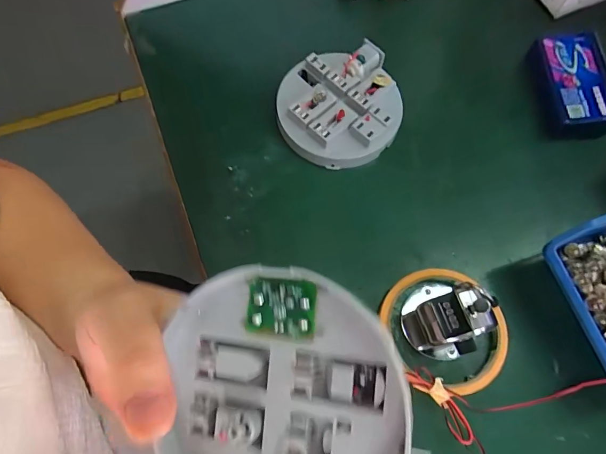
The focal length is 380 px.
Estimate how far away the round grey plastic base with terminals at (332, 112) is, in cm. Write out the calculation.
Endpoints: (365, 38), (365, 164)
Real size: about 10.6 cm
Size in pixels = 164 - 38 = 126 px
Distance = focal length * real size / size in pixels = 380 * 10.6 / 126 = 32.0 cm
